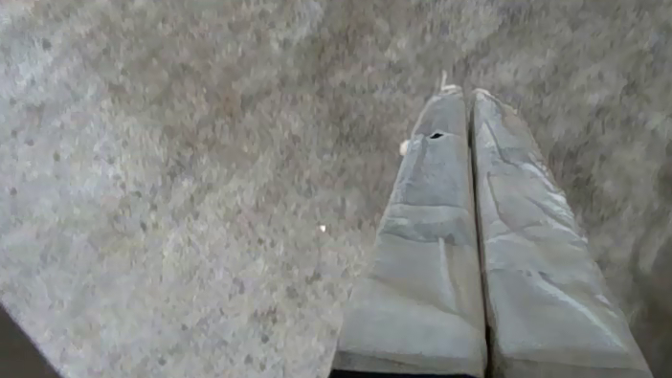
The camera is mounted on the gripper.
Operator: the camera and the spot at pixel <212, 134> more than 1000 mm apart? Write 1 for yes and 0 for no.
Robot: 0
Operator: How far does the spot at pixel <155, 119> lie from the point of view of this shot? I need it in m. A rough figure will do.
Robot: 0.63 m
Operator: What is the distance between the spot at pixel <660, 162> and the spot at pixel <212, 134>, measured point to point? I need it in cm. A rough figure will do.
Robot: 44 cm
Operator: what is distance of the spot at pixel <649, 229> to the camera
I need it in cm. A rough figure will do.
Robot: 57 cm
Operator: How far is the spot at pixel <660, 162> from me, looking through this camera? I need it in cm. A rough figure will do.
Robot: 56 cm
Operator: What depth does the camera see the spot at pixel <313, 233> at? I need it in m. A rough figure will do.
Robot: 0.61 m
